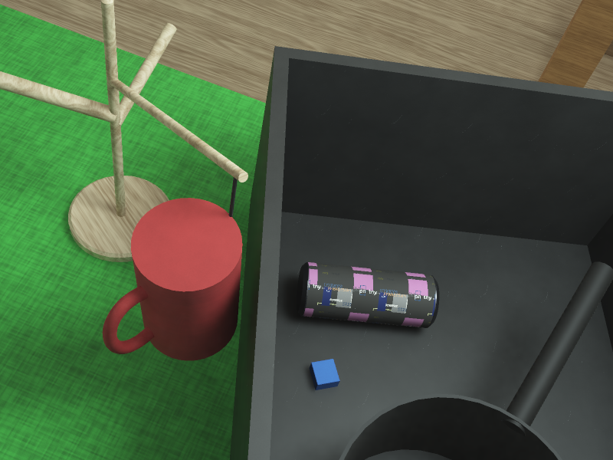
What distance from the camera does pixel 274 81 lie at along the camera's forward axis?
24.95 inches

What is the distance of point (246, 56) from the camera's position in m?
2.039

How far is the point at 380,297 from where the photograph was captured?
72.7 cm

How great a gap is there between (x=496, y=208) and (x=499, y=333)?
13.4 cm

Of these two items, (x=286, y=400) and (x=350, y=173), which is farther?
(x=350, y=173)

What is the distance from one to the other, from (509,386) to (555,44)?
177.5 cm

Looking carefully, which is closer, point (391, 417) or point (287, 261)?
point (391, 417)

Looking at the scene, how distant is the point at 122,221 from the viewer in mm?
777

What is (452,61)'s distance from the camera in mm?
2159

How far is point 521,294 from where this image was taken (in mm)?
816

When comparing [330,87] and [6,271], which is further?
[6,271]

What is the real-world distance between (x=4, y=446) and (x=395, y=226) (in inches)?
17.58

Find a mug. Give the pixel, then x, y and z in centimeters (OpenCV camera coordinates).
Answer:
(182,280), at (-8.3, 3.4, 50.9)

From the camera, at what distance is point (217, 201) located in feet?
2.717

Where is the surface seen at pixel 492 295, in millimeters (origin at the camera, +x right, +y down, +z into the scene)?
(197, 70, 809)

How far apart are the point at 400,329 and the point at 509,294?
0.135 metres

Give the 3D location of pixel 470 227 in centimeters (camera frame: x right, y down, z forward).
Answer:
(18.2, -0.3, 84.6)

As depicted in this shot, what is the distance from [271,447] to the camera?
26.61 inches
